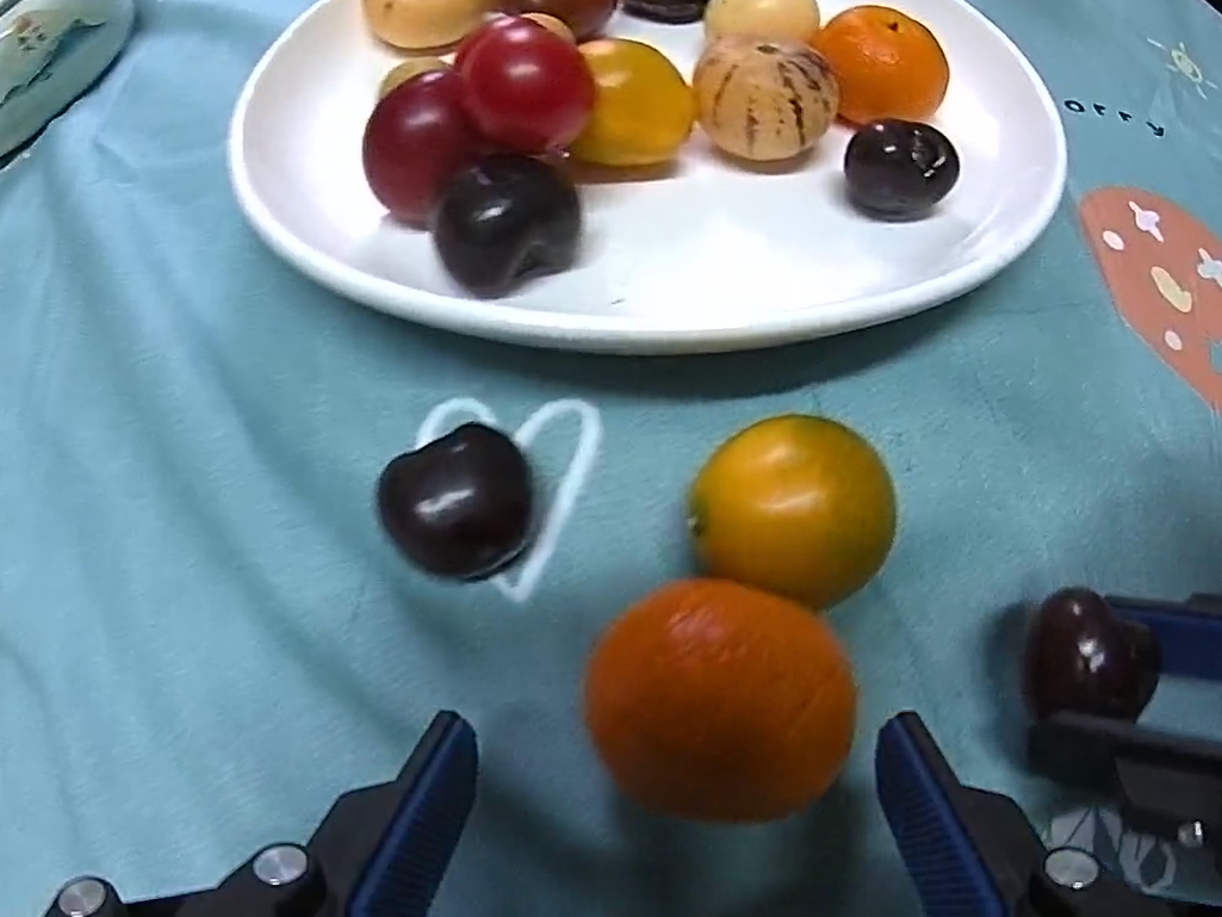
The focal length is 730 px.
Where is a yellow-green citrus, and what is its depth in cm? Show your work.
Location: (793, 512)
Opposite edges: (698, 473), (893, 539)
Span in the image = √((893 - 698)² + (539 - 473)²) = 206 px
True span ≈ 3.9 cm
Depth = focal length · true span / span in the image = 730 · 3.9 / 206 = 13.8 cm
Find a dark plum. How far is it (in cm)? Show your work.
Location: (457, 500)
Opposite edges: (391, 542), (532, 473)
Span in the image = √((532 - 391)² + (542 - 473)²) = 157 px
True span ≈ 3.1 cm
Depth = focal length · true span / span in the image = 730 · 3.1 / 157 = 14.4 cm
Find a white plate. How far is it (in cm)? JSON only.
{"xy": [973, 251], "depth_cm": 15.7}
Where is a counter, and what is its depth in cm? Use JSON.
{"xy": [76, 551], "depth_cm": 14.1}
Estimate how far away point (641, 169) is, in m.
0.19
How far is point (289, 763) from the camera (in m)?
0.13
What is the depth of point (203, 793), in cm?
12.6
